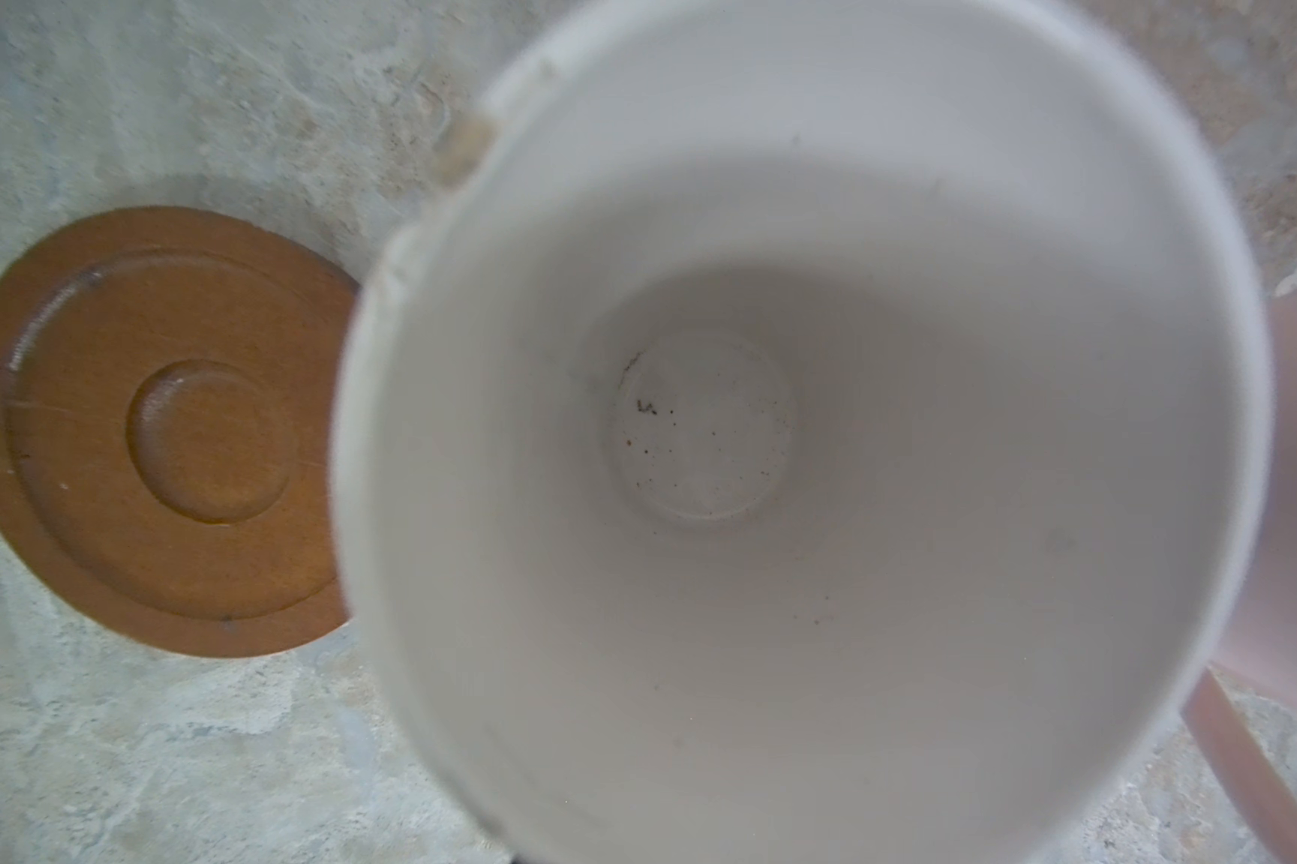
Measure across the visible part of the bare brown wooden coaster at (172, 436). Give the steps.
True size ≈ 11.0 cm
Opposite edges: (168, 649), (180, 209)
Apparent size = √((180 - 168)² + (649 - 209)²) = 440 px
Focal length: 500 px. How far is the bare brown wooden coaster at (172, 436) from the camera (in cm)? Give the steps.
Distance from the camera = focal length · true size / apparent size = 500 · 11.0 / 440 = 12.5 cm
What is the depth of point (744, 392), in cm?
14.3
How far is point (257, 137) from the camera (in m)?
0.13
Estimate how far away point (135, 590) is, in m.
0.14
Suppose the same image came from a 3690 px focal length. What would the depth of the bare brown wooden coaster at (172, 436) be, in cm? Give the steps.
Distance from the camera = focal length · true size / apparent size = 3690 · 11.0 / 440 = 92.2 cm
